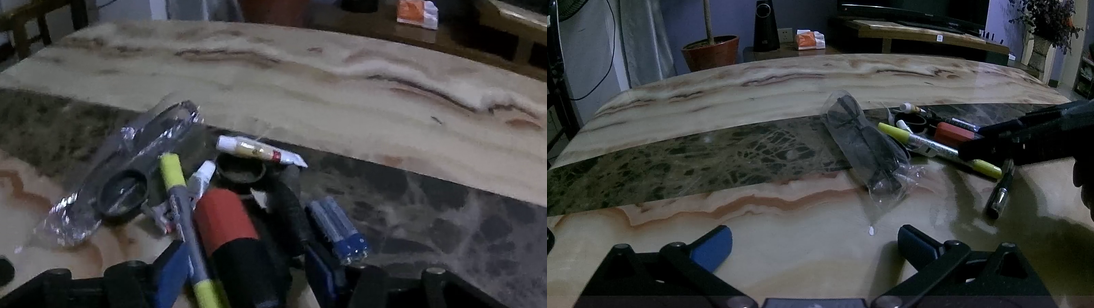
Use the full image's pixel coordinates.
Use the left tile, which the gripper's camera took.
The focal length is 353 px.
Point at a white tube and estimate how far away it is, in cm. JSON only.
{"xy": [258, 151], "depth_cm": 21.9}
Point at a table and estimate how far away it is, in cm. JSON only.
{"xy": [389, 85], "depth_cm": 33.0}
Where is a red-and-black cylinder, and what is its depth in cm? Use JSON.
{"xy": [244, 249], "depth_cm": 15.2}
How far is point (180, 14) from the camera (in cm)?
114.8
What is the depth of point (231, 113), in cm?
29.6
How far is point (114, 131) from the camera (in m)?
0.285
